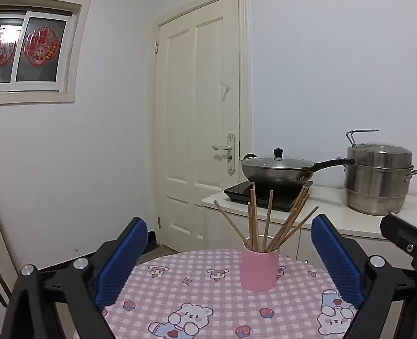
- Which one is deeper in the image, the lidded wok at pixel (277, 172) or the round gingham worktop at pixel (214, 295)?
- The lidded wok.
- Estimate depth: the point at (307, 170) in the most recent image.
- 741 mm.
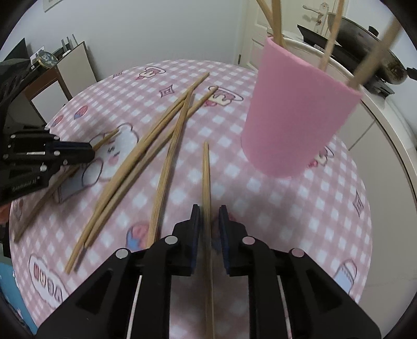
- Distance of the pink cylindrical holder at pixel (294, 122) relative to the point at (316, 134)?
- 19 mm.
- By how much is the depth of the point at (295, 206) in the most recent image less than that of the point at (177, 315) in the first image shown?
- 215 mm.
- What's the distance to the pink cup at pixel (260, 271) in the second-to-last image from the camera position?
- 400 mm.
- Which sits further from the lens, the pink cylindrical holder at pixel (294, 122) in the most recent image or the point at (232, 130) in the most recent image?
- The point at (232, 130) in the most recent image.
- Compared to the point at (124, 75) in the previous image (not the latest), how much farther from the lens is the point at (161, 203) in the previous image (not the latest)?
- 262 mm.
